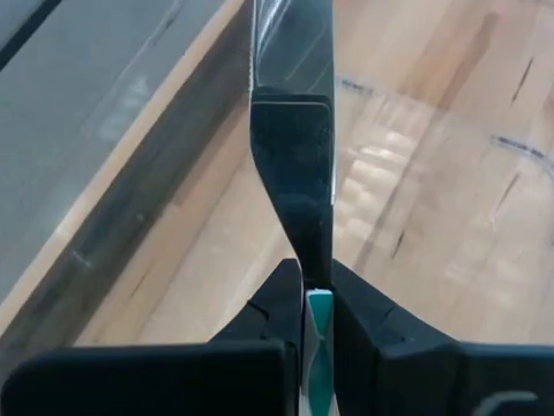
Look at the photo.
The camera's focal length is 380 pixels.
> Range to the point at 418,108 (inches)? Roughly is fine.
Approx. 8 in
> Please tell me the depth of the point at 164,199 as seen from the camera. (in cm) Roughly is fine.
Approx. 19 cm
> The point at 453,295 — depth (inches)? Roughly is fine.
Approx. 6 in
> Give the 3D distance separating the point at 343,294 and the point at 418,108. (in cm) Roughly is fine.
Approx. 14 cm
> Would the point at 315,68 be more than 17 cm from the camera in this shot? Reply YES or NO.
NO
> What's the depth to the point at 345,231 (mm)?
Approx. 175 mm
